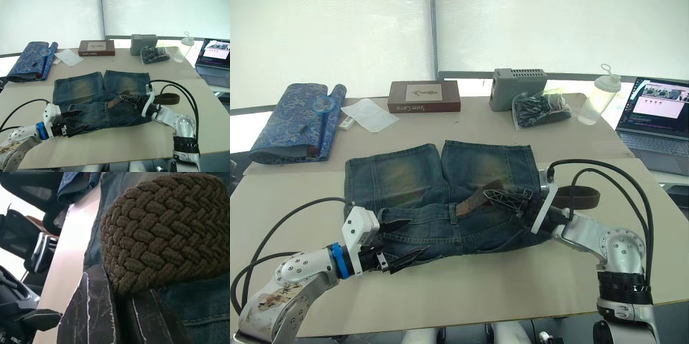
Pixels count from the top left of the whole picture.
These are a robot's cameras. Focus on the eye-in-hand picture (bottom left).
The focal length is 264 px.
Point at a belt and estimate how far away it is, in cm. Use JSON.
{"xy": [166, 228], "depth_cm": 7.2}
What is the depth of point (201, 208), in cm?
7.6
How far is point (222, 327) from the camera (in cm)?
14.5
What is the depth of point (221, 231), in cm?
7.8
